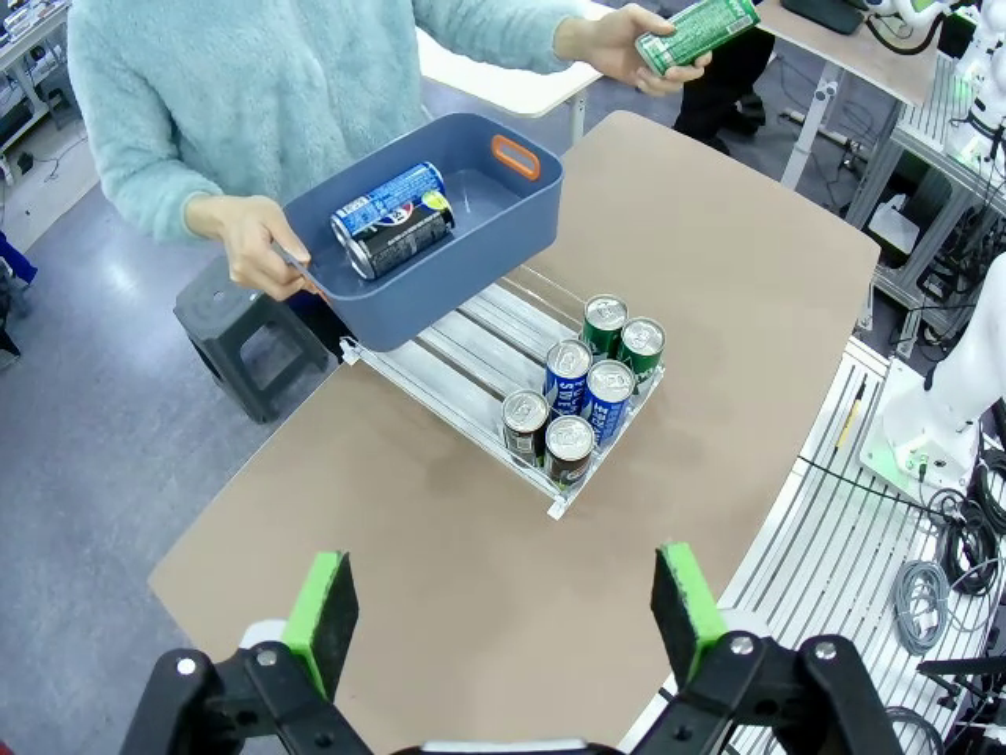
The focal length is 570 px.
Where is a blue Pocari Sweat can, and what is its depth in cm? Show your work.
Pixel: (568, 362)
Edges: (545, 373), (585, 381)
Size in the image = √((585 − 545)² + (381 − 373)²) = 41 px
Physical size ≈ 4.5 cm
Depth = focal length × physical size ÷ size in the image = 570 × 4.5 ÷ 41 = 62.6 cm
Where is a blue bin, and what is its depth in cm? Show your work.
Pixel: (505, 181)
Edges: (321, 289), (543, 149)
Size in the image = √((543 − 321)² + (289 − 149)²) = 262 px
Physical size ≈ 30.5 cm
Depth = focal length × physical size ÷ size in the image = 570 × 30.5 ÷ 262 = 66.4 cm
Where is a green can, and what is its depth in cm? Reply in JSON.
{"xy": [708, 24], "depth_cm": 48.3}
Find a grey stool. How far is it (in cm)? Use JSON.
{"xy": [217, 313], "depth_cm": 145.0}
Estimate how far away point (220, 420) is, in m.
1.758
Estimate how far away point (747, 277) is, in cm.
83.9
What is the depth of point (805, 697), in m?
0.086
